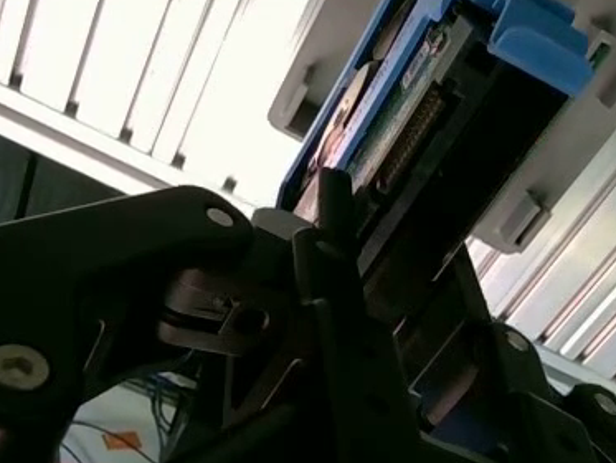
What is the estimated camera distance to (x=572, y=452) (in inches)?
3.56

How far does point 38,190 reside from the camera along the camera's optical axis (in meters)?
1.41

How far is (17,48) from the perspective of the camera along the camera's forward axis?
0.45 m

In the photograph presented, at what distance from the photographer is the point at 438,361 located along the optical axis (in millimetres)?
132

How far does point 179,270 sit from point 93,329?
0.65 inches

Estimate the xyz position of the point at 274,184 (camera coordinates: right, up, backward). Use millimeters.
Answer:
(-23, 33, -477)

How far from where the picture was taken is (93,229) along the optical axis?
0.10 m

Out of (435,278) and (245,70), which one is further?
(245,70)

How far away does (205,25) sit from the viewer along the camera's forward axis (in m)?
0.43

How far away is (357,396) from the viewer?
8.4 centimetres

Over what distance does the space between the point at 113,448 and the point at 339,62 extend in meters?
1.35

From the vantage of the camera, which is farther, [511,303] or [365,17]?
[511,303]

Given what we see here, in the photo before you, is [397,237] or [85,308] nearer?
[85,308]

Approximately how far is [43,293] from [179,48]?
382 mm

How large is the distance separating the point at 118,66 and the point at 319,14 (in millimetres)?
139

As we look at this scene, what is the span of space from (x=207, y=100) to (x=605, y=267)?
1.037 ft

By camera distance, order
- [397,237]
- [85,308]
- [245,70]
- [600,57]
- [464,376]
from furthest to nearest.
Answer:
[245,70], [600,57], [397,237], [464,376], [85,308]

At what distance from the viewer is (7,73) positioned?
1.493 ft

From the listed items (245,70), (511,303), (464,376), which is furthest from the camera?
(511,303)

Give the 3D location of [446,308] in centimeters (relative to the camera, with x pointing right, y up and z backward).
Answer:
(3.0, -1.6, -13.8)

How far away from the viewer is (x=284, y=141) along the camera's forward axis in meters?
0.46

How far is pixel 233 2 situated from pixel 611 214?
299 mm

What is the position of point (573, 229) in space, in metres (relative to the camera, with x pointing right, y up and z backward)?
(0.195, 0.002, -0.473)
